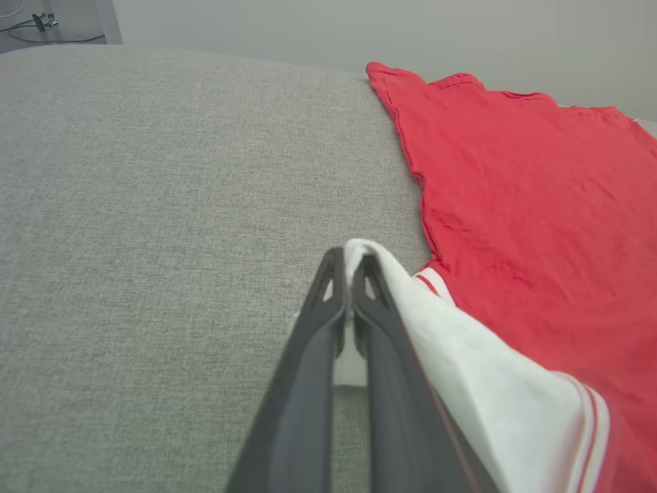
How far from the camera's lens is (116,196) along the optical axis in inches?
7.90

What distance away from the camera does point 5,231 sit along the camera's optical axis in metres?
0.179

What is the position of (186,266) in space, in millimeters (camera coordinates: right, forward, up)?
(-75, 178, -10)

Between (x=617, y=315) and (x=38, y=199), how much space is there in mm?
347

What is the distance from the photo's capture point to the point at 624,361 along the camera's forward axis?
0.559 feet

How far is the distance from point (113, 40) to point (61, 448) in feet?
2.250

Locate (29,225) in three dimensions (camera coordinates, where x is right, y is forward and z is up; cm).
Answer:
(-16.5, 18.2, 1.1)

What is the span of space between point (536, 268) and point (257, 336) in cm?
16.8

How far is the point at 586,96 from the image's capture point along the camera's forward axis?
62.6 centimetres

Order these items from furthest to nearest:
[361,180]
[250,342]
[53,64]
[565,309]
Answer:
[53,64] → [361,180] → [565,309] → [250,342]

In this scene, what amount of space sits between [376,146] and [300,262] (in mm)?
128

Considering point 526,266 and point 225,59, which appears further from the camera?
point 225,59

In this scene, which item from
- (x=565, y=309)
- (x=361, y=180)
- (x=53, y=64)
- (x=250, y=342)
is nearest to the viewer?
(x=250, y=342)

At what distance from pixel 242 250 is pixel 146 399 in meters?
0.083

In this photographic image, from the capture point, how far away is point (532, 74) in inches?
23.50

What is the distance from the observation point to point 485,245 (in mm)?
202

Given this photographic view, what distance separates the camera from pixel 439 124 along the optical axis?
28.9 cm

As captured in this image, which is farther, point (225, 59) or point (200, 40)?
point (200, 40)

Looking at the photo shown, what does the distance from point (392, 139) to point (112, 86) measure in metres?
0.242

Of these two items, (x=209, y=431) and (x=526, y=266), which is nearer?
(x=209, y=431)

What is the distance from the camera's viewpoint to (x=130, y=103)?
10.38 inches

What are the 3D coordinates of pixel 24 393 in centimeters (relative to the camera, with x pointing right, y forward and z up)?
(-12.6, 13.7, -6.1)

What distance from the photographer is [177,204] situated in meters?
0.202
